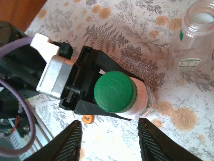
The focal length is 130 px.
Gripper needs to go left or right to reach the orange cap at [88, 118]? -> left
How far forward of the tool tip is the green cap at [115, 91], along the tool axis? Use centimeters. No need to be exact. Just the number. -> 3
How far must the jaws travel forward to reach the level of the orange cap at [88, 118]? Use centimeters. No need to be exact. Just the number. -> 19
